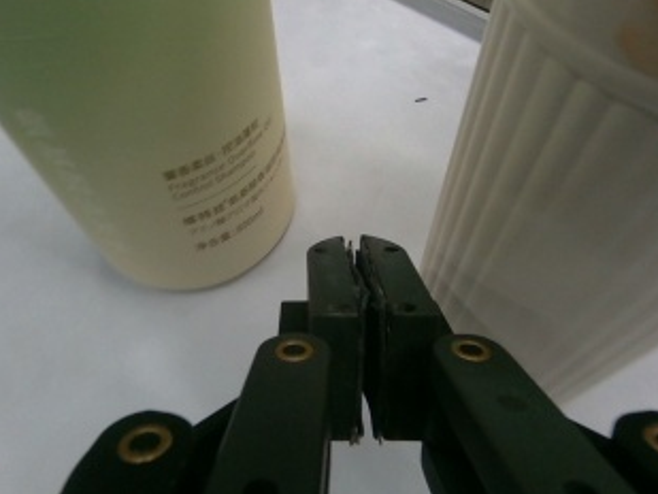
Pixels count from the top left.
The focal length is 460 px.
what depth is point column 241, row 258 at About 0.157 m.
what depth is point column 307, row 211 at About 0.182 m.
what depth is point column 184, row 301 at About 0.162 m.
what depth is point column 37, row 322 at About 0.158 m.
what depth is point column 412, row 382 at About 0.077 m.
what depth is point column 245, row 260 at About 0.159 m.
